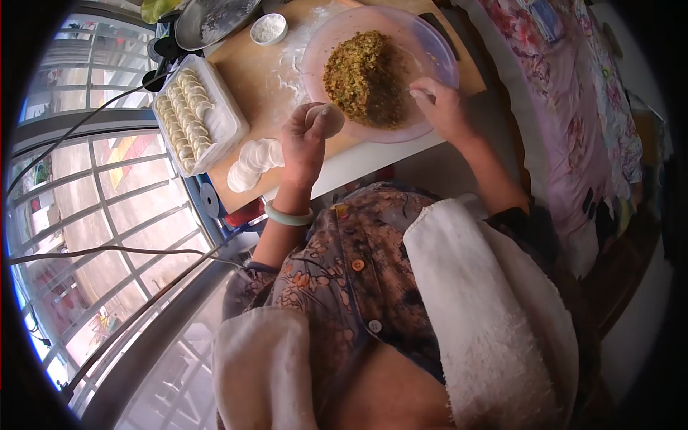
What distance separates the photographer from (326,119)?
0.304 m

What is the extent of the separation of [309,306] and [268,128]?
16.86 inches

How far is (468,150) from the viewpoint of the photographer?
27.8 cm

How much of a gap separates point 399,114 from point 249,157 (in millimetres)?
357

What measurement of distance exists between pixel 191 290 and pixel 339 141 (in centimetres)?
56.5

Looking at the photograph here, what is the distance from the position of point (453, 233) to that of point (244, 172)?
1.603 feet

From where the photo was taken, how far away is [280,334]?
0.162m

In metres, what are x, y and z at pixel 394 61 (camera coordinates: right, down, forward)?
(0.119, -0.335, 0.403)

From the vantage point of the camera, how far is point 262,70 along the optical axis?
0.435 meters

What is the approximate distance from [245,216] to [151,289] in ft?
8.798

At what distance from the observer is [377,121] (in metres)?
0.403

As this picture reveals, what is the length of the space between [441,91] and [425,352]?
1.025 feet

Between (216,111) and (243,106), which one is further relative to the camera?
(243,106)

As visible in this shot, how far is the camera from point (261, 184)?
520 mm

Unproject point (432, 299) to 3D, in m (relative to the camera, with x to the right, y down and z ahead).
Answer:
(0.062, 0.062, 0.134)

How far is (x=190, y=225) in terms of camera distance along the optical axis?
1.728 metres

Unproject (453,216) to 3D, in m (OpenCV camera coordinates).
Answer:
(0.089, 0.005, 0.160)

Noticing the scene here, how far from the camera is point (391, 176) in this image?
1200 mm

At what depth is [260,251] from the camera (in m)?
0.318
